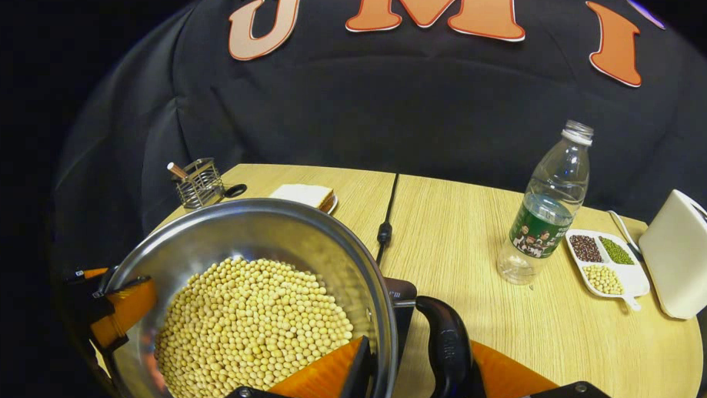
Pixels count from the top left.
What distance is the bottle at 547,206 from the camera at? 18.7 cm.
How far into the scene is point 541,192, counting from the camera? 19.1 cm.
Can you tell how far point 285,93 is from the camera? 61.2 cm.
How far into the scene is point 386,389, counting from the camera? 8.1 cm.
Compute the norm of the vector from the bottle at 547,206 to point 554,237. 4.4 cm.
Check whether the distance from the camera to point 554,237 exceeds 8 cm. Yes.
